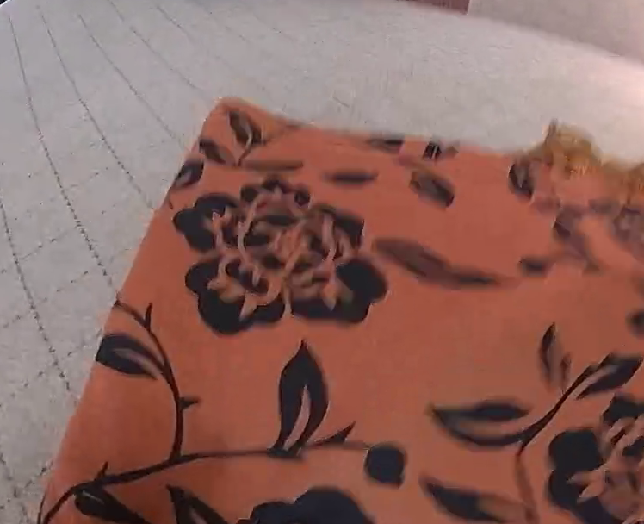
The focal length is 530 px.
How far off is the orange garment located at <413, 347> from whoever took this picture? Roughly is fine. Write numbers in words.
one hundred fifty-eight millimetres

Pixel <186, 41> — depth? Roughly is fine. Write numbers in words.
four hundred two millimetres

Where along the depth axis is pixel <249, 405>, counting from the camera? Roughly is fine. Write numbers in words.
one hundred forty millimetres

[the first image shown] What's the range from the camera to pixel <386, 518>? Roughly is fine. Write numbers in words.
one hundred twenty-one millimetres

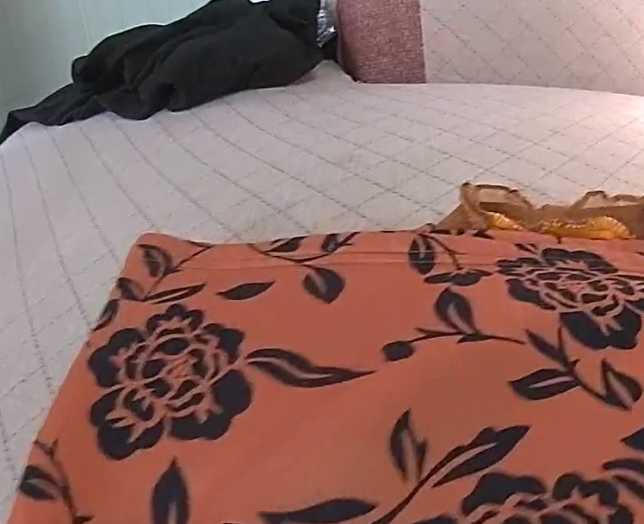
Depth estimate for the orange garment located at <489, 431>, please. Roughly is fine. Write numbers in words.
one hundred fifty-five millimetres

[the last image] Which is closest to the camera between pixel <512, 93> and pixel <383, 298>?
pixel <383, 298>

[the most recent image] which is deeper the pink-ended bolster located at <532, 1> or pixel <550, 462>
the pink-ended bolster located at <532, 1>

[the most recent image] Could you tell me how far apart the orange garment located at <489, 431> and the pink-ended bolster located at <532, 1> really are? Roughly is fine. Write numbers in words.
five hundred fifty-eight millimetres

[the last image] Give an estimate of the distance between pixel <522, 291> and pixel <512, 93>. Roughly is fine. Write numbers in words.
three hundred eighty-four millimetres

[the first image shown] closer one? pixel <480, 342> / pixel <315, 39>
pixel <480, 342>

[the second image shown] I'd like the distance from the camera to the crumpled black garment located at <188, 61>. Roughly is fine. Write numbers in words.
five hundred thirty-four millimetres

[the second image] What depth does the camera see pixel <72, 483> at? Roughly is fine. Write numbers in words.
one hundred fifty-seven millimetres

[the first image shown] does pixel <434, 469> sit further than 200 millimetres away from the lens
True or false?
false

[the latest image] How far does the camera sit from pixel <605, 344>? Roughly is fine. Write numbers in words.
one hundred seventy-nine millimetres

